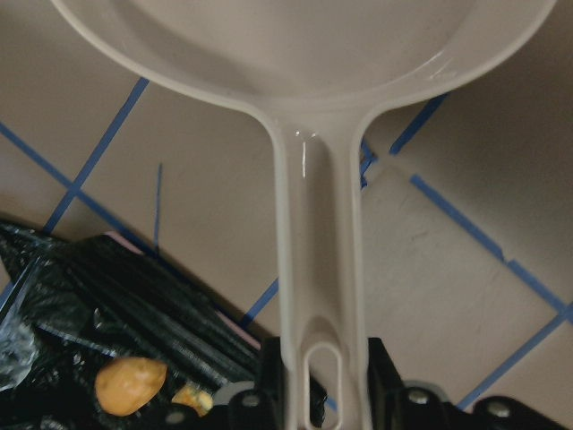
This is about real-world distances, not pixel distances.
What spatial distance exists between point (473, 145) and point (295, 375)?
1.088 ft

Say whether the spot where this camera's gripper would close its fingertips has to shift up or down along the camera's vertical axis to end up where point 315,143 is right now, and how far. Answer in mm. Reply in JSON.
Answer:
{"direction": "up", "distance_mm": 83}

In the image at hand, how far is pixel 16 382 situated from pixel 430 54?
0.494 metres

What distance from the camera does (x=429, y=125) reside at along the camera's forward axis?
39.4 centimetres

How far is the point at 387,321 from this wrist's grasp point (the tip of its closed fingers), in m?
0.300

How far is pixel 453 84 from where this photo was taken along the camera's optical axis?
0.174m

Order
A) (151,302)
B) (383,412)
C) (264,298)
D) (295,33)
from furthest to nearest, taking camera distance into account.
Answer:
(264,298) > (151,302) > (295,33) > (383,412)

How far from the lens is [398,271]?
1.404 feet

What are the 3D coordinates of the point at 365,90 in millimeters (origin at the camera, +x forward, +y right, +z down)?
(187, 35, -57)

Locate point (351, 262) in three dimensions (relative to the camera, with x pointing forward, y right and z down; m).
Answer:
(0.157, 0.024, 0.017)

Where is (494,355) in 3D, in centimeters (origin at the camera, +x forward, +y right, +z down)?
(43.4, 21.5, 14.5)

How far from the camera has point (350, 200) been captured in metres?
0.152

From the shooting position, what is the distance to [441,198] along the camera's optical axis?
407mm

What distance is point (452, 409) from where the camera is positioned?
0.108 meters

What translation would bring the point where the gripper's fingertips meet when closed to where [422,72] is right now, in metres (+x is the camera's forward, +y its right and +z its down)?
(0.027, 0.048, -0.123)

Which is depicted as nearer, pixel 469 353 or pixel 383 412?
pixel 383 412

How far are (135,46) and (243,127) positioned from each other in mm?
247

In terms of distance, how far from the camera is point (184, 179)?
0.437 m

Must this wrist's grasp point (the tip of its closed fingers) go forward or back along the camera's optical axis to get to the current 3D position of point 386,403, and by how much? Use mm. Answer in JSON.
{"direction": "back", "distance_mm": 49}

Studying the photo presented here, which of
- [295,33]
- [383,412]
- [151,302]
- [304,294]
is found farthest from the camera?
[151,302]

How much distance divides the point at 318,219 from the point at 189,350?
32.4 centimetres

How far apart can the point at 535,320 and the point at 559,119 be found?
0.198m

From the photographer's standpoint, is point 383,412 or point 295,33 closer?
point 383,412

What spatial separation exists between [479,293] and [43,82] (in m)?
0.500

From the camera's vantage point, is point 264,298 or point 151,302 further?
point 264,298

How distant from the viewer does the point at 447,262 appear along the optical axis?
419 mm

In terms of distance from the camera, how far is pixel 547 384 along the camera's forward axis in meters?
0.433
